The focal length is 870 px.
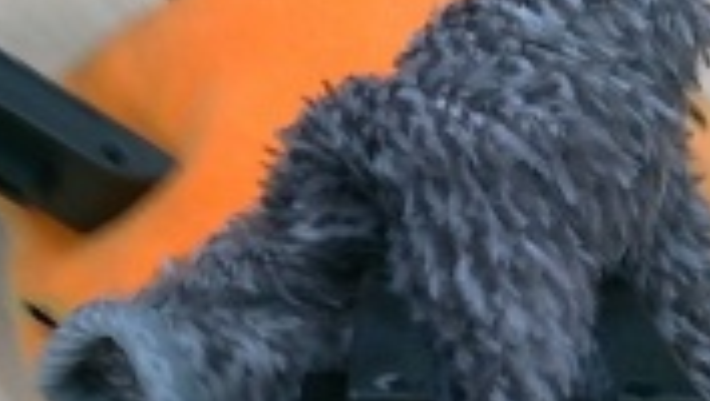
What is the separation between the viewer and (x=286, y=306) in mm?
92

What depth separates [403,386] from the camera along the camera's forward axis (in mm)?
71

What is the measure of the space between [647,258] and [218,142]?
0.059 meters

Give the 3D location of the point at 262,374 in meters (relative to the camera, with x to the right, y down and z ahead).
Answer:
(-0.009, 0.018, 0.088)

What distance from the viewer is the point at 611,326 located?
0.079 meters

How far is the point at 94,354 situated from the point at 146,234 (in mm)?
28

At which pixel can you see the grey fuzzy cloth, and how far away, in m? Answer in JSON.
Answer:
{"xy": [515, 218], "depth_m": 0.078}

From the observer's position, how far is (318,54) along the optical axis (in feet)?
0.394

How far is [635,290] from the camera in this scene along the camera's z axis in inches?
3.48

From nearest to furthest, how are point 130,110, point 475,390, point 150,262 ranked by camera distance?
point 475,390, point 150,262, point 130,110

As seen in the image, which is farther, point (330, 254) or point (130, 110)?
point (130, 110)

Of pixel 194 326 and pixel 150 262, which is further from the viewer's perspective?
pixel 150 262

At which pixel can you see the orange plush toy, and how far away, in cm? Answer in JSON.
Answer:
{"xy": [234, 62], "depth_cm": 12.6}

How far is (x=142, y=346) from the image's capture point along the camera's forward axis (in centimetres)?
9.0

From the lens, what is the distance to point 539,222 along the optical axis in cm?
7.9

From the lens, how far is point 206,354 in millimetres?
89

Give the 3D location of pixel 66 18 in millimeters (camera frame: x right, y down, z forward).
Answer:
(-94, -59, 295)

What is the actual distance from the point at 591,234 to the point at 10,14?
0.263 meters

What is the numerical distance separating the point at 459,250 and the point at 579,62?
22 millimetres
